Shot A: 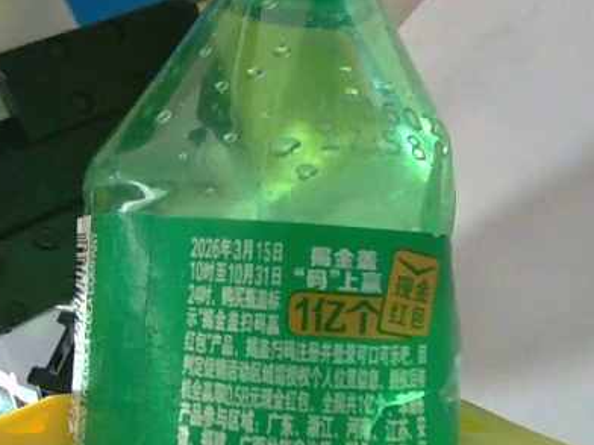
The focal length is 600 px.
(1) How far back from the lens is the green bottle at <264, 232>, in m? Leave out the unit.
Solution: 0.061
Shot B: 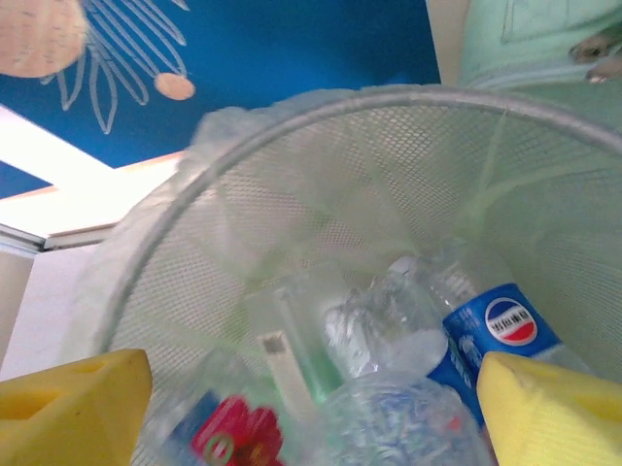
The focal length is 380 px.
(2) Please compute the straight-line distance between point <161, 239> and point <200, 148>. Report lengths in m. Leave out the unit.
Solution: 0.049
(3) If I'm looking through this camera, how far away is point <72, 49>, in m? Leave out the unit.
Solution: 0.315
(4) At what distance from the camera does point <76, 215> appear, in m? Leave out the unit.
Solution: 0.654
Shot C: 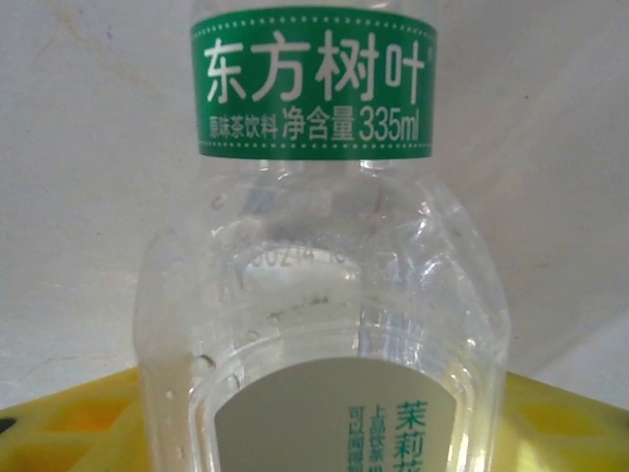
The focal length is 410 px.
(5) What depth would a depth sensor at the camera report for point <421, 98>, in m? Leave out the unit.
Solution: 0.080
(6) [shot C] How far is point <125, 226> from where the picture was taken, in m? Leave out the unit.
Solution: 0.102
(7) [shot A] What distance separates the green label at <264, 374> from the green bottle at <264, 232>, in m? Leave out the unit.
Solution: 0.014
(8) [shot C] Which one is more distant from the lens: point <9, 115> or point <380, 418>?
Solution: point <9, 115>
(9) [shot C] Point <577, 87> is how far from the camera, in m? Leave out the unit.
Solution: 0.093
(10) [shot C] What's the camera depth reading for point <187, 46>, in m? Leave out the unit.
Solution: 0.089
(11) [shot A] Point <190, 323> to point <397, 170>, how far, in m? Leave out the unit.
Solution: 0.029
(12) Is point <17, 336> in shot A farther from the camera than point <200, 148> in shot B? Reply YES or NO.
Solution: YES.
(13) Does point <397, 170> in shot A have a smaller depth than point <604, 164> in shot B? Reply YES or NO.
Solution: YES.
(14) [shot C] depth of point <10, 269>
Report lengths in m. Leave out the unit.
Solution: 0.106
